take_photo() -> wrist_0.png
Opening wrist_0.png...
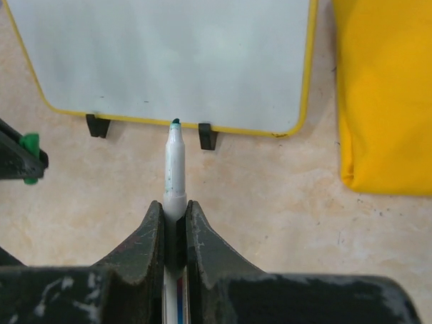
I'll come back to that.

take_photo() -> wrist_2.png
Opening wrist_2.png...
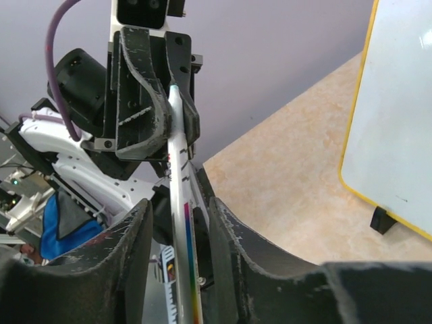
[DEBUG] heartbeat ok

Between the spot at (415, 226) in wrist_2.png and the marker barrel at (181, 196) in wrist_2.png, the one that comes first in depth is the marker barrel at (181, 196) in wrist_2.png.
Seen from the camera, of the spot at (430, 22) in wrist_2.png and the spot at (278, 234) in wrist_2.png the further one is the spot at (278, 234) in wrist_2.png.
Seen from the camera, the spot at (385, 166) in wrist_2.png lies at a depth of 393mm.
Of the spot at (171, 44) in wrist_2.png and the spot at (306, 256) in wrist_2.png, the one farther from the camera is the spot at (306, 256) in wrist_2.png.
